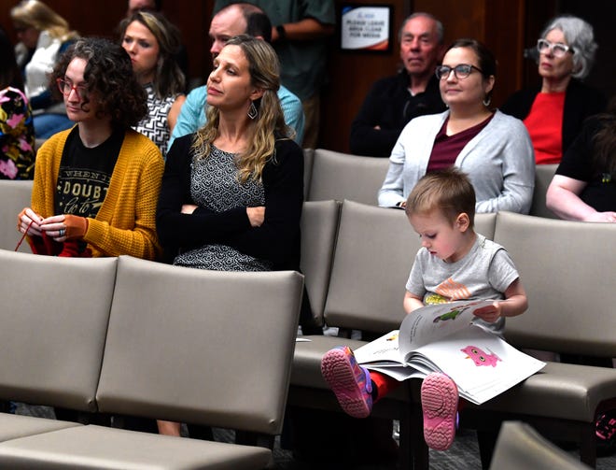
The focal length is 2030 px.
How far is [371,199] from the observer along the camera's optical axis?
8.36m

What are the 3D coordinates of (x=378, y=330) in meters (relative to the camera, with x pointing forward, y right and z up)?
(6.71, 0.23, -0.32)

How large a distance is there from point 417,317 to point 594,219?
1814mm

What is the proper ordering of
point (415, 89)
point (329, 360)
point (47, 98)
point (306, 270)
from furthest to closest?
point (47, 98) > point (415, 89) > point (306, 270) > point (329, 360)

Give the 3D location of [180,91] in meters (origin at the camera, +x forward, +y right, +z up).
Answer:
(8.85, -0.56, 0.63)

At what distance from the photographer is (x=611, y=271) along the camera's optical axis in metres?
6.24

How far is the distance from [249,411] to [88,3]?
9270mm

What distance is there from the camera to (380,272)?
22.2ft

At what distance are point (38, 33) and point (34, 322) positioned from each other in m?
8.00

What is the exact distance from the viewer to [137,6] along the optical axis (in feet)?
38.1

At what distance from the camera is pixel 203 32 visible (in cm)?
1357

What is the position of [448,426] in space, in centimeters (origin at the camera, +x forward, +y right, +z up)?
(528, 37, -50)

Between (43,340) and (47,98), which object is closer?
(43,340)

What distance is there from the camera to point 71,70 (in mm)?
6899

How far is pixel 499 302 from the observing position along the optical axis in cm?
571

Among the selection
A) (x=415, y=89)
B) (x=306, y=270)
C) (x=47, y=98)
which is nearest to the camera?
(x=306, y=270)

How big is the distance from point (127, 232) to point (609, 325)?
1.64m

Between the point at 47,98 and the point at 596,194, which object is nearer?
the point at 596,194

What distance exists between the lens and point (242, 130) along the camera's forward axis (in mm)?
6960

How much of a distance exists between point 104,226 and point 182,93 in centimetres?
228

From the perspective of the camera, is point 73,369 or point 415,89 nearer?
point 73,369

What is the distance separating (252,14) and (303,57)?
287 centimetres

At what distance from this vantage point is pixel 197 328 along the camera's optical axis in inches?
206
